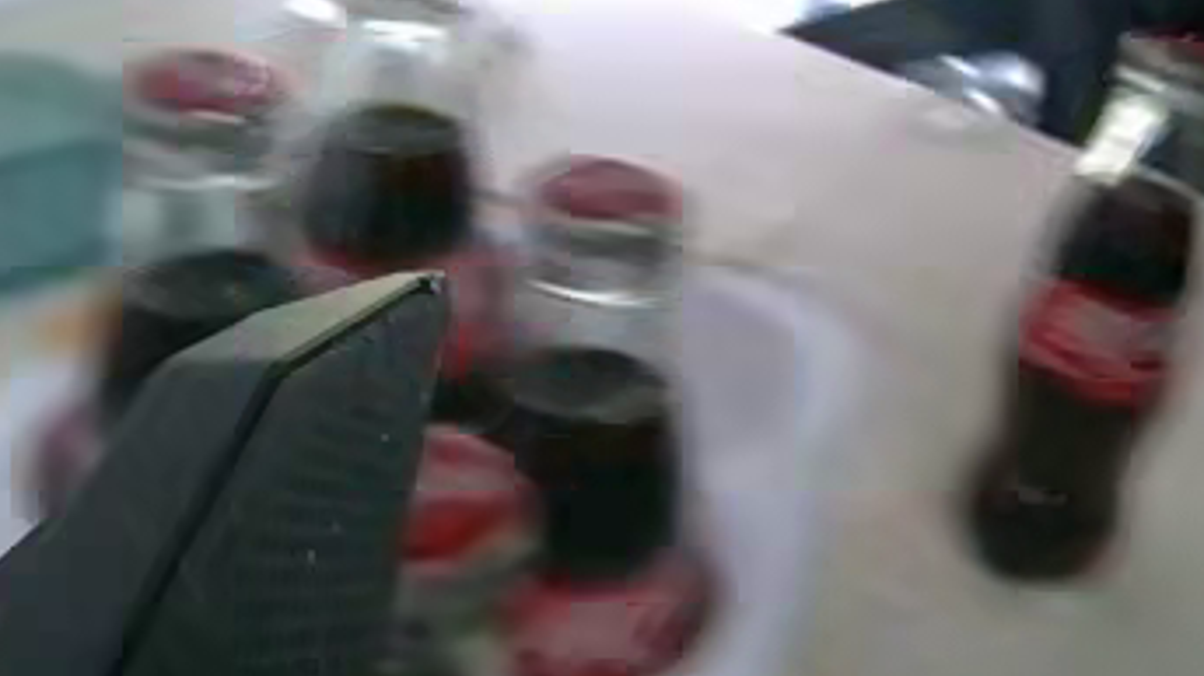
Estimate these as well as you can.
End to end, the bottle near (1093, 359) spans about 0.17 meters.
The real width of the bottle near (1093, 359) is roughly 0.04 meters.
